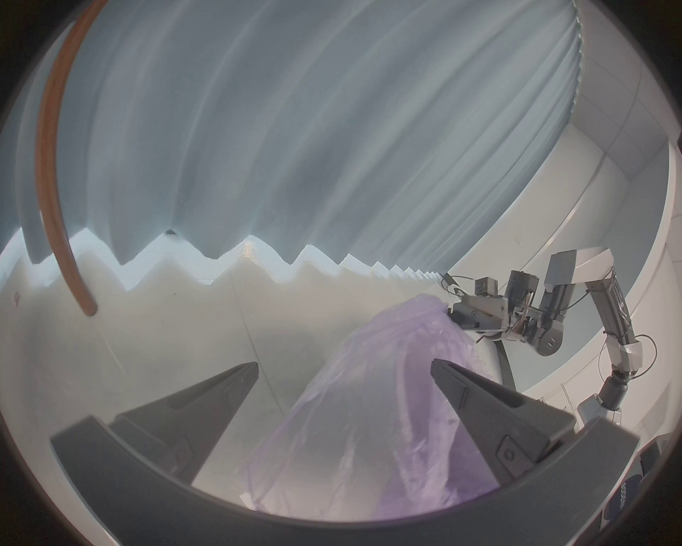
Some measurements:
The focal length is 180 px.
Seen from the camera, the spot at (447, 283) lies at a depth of 2033 mm.
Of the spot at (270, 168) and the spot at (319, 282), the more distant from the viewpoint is the spot at (319, 282).
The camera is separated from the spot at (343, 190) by 376 mm.
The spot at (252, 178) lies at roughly 270 mm from the camera.
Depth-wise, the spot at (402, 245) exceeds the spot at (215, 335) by 593 mm.
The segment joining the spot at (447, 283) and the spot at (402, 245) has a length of 1550 mm.
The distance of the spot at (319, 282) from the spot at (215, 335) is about 347 mm.
